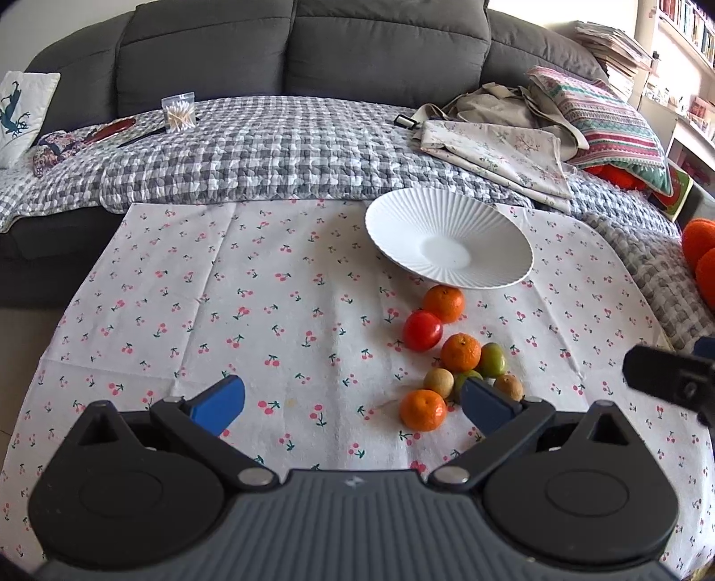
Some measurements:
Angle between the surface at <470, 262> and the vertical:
76°
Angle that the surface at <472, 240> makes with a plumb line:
66°
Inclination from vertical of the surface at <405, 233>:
66°
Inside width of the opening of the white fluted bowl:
8 inches
